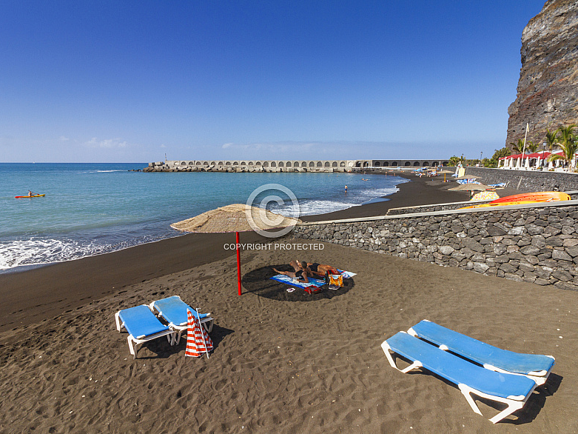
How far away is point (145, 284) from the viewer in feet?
28.5

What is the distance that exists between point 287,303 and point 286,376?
2.48 metres

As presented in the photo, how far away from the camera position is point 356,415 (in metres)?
3.48

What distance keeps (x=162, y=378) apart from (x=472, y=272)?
26.7ft

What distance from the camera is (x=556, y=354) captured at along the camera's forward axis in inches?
176

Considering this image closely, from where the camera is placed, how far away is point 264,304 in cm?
658

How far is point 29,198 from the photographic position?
32.3 m

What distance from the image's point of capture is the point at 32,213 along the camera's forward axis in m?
22.6

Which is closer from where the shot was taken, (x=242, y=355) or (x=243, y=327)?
(x=242, y=355)

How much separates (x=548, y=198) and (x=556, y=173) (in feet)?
56.4

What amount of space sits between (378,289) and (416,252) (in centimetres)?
285

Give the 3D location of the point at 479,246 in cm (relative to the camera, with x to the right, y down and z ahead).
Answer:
(526, 83, 783)

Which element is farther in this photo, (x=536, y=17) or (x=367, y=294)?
(x=536, y=17)

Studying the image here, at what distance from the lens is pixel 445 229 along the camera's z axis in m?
8.49

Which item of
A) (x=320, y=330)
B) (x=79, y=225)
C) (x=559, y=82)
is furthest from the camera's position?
(x=559, y=82)

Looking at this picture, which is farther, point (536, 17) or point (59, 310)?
point (536, 17)

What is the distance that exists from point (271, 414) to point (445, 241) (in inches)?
288

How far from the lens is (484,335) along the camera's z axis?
5026 millimetres

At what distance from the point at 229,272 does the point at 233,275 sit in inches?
19.7

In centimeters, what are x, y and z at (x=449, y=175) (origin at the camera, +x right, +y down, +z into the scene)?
(4207, -1102, 7404)

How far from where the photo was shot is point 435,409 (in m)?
3.55

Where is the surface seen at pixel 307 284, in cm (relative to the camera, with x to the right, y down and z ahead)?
(48, 182, 741)

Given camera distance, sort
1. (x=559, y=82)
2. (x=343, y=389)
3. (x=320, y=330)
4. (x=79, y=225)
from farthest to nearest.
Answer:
(x=559, y=82) > (x=79, y=225) > (x=320, y=330) > (x=343, y=389)
